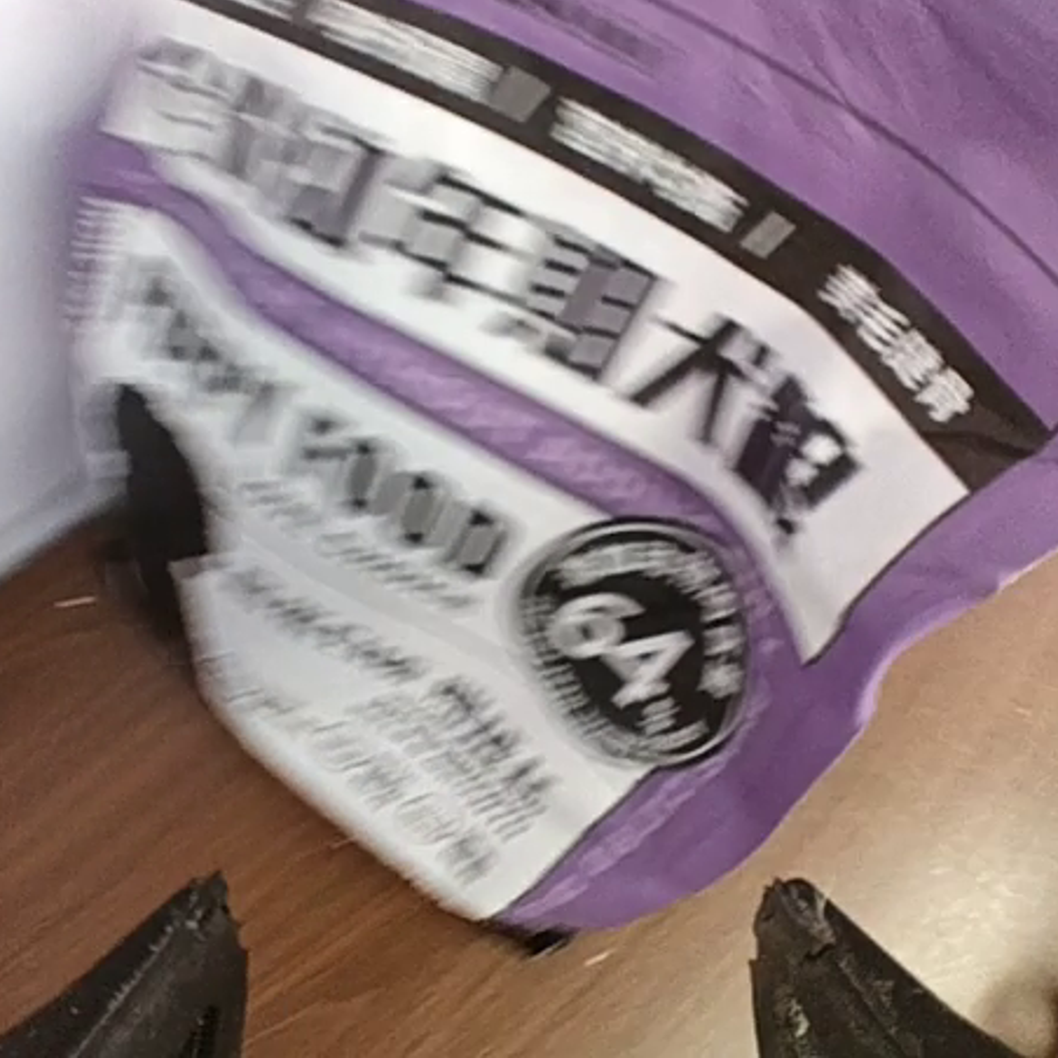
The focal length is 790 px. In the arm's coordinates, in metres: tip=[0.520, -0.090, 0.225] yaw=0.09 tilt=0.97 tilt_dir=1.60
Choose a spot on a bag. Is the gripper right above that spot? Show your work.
Bag: pixel (602, 331)
Going straight down, the gripper lands at: (442, 938)
Error right in the picture ~ 0.020 m
Error up in the picture ~ 0.106 m
Picture right, in the arm's axes = (cos(yaw), sin(yaw)) = (cos(0.09), sin(0.09)) = (0.996, 0.090)
Picture up, in the arm's axes = (-sin(yaw), cos(yaw)) = (-0.090, 0.996)
Move = error right * picture right + error up * picture up = 0.020 * (0.996, 0.090) + 0.106 * (-0.090, 0.996) = (0.010, 0.107) m
Goal = tip + move = (0.520, -0.090) + (0.010, 0.107) = (0.530, 0.017) m
Distance to move = sqrt(0.010**2 + 0.107**2) = 0.107 m
Lined up (within 0.02 m)? 0.107 >= 0.02, so no
